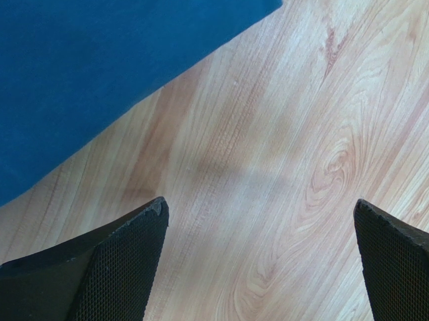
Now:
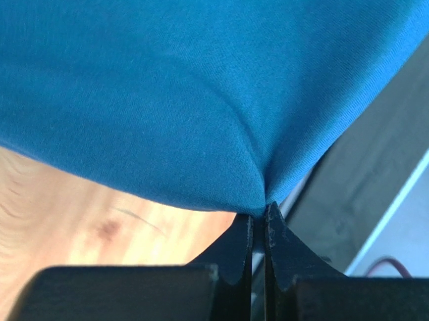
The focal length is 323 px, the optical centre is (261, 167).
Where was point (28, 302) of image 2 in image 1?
on the gripper
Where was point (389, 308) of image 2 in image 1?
on the gripper
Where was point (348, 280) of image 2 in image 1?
on the gripper
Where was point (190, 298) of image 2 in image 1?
on the gripper
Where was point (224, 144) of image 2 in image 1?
out of view
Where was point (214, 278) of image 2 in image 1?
on the gripper
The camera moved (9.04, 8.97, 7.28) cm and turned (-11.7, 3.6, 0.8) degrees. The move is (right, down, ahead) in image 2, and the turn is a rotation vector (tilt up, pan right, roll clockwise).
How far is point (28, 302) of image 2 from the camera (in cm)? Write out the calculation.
Same point in image 1: it moves with the camera, so can't triangulate
Estimated depth ≈ 3.1 cm
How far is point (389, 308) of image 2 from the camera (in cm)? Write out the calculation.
Same point in image 1: it moves with the camera, so can't triangulate
Estimated depth ≈ 3.1 cm
